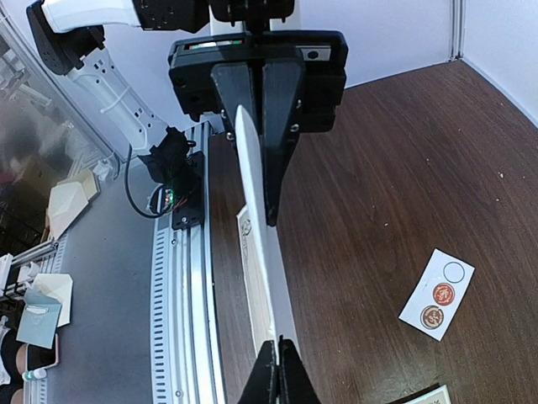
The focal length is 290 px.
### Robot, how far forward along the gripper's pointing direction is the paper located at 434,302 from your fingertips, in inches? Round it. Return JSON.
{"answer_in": 7}

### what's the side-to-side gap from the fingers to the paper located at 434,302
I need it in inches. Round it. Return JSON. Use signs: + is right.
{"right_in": 8}

